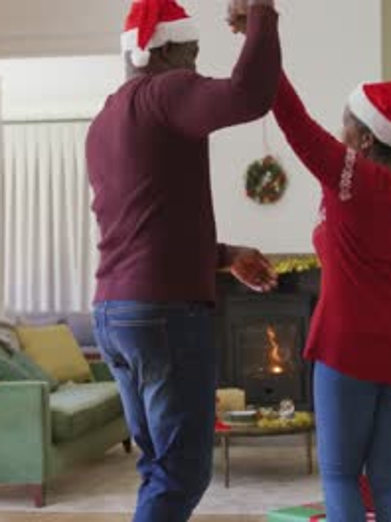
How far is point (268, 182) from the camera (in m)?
6.984
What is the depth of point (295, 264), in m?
6.691
